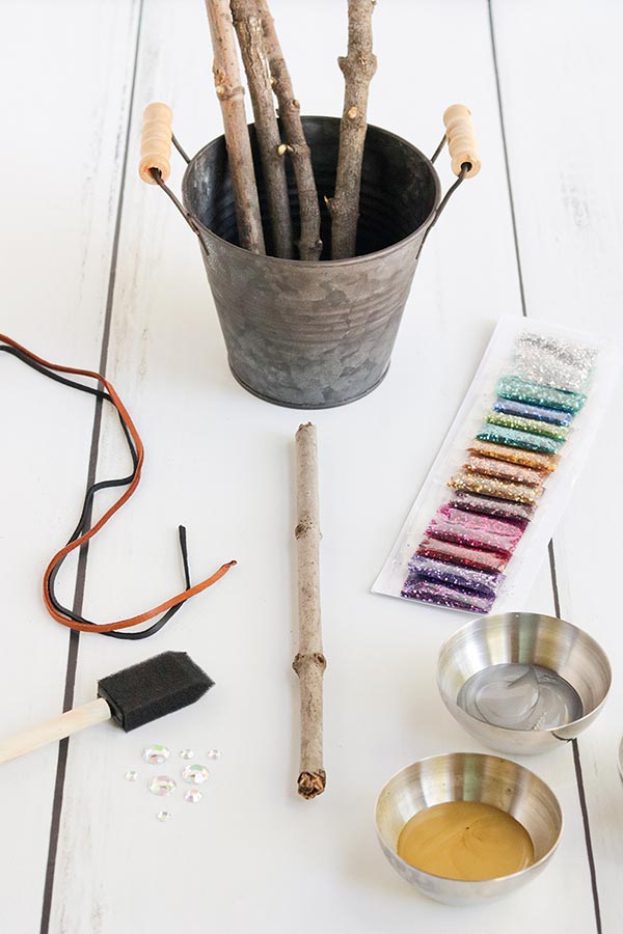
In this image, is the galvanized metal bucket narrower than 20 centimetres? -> Yes.
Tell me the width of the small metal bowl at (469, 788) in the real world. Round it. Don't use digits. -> Nine centimetres.
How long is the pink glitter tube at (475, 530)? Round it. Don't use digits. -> Five centimetres.
